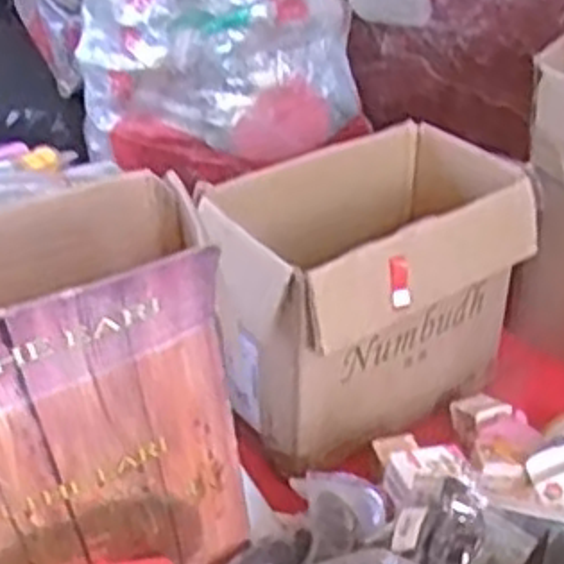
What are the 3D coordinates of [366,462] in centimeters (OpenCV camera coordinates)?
(10.5, 22.6, 123.3)

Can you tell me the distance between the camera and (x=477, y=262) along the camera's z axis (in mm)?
1213

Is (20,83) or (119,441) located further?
(20,83)

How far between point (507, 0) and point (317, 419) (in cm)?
83.2

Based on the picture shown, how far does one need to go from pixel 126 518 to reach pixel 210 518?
10.0 cm

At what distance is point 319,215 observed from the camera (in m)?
1.334

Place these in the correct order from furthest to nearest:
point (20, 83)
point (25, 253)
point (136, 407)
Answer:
point (20, 83) → point (25, 253) → point (136, 407)

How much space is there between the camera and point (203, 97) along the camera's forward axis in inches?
55.25

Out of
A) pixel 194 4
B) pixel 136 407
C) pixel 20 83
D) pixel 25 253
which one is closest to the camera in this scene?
pixel 136 407

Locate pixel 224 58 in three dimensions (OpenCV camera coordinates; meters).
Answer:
(-0.078, -0.306, 1.378)

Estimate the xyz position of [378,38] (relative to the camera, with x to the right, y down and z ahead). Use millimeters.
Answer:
(172, -433, 1794)

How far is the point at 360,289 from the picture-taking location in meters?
1.101

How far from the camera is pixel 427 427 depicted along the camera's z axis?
1298mm

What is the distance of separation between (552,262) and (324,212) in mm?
315

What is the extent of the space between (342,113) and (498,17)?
0.336 metres

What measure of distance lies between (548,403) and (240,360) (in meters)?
0.432

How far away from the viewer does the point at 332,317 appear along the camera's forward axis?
1.083 meters

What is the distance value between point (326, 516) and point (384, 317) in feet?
0.838

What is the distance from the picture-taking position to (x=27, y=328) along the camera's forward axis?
0.661 meters

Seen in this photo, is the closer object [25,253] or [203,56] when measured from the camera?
[25,253]

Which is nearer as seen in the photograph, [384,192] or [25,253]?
[25,253]

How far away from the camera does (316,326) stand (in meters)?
1.059

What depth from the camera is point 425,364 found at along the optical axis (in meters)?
1.257
